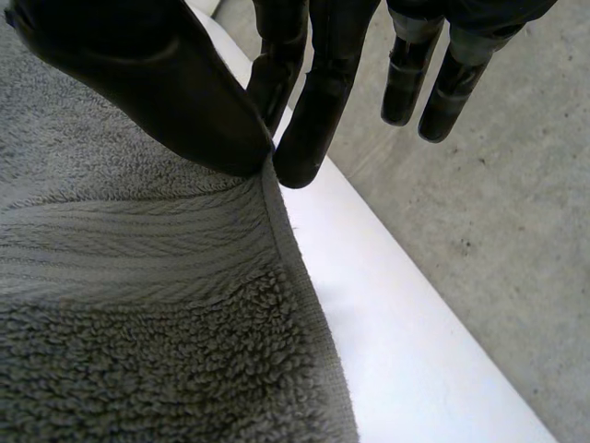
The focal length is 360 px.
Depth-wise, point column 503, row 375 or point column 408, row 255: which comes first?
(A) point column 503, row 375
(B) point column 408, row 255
A
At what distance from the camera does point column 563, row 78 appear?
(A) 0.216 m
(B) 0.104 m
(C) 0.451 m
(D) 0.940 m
C
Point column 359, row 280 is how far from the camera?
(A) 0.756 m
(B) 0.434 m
B
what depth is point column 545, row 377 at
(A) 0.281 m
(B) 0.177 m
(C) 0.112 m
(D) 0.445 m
D
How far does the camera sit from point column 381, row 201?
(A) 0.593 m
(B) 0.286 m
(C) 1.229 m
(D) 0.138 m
A
